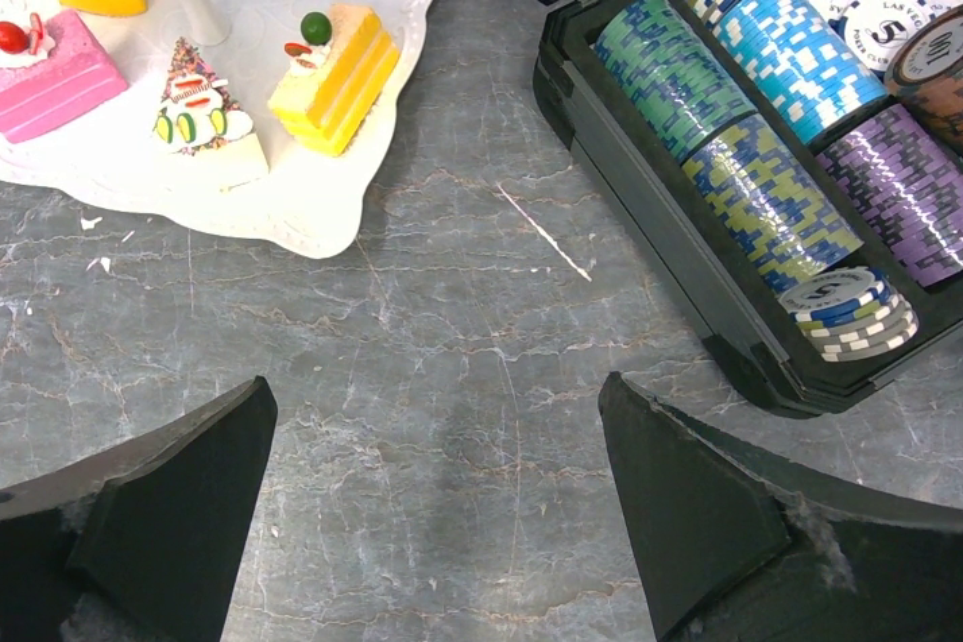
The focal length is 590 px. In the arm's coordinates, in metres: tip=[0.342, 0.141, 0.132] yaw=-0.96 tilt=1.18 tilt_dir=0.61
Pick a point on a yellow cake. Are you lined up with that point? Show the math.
Yellow cake: pixel (328, 91)
Spot straight below the gripper: (441, 441)
Error right in the picture ≈ -0.051 m
Error up in the picture ≈ 0.155 m
Picture right, in the arm's axes = (cos(yaw), sin(yaw)) = (cos(-0.96), sin(-0.96)) = (0.574, -0.819)
Picture up, in the arm's axes = (-sin(yaw), cos(yaw)) = (0.819, 0.574)
Move = error right * picture right + error up * picture up = -0.051 * (0.574, -0.819) + 0.155 * (0.819, 0.574) = (0.098, 0.131) m
Target = tip + move = (0.342, 0.141) + (0.098, 0.131) = (0.440, 0.272) m
Distance to move = sqrt(0.098^2 + 0.131^2) = 0.164 m
Lined up (within 0.02 m)? 0.164 >= 0.02, so no
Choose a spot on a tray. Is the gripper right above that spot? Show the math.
Tray: pixel (93, 158)
Spot straight below the gripper: (441, 441)
Error right in the picture ≈ -0.178 m
Error up in the picture ≈ 0.142 m
Picture right, in the arm's axes = (cos(yaw), sin(yaw)) = (cos(-0.96), sin(-0.96)) = (0.574, -0.819)
Picture up, in the arm's axes = (-sin(yaw), cos(yaw)) = (0.819, 0.574)
Move = error right * picture right + error up * picture up = -0.178 * (0.574, -0.819) + 0.142 * (0.819, 0.574) = (0.014, 0.227) m
Target = tip + move = (0.342, 0.141) + (0.014, 0.227) = (0.356, 0.368) m
Distance to move = sqrt(0.014^2 + 0.227^2) = 0.227 m
Lined up (within 0.02 m)? 0.227 >= 0.02, so no
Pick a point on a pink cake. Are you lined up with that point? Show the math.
Pink cake: pixel (30, 95)
Spot straight below the gripper: (441, 441)
Error right in the picture ≈ -0.201 m
Error up in the picture ≈ 0.164 m
Picture right, in the arm's axes = (cos(yaw), sin(yaw)) = (cos(-0.96), sin(-0.96)) = (0.574, -0.819)
Picture up, in the arm's axes = (-sin(yaw), cos(yaw)) = (0.819, 0.574)
Move = error right * picture right + error up * picture up = -0.201 * (0.574, -0.819) + 0.164 * (0.819, 0.574) = (0.019, 0.259) m
Target = tip + move = (0.342, 0.141) + (0.019, 0.259) = (0.361, 0.400) m
Distance to move = sqrt(0.019^2 + 0.259^2) = 0.260 m
Lined up (within 0.02 m)? 0.260 >= 0.02, so no
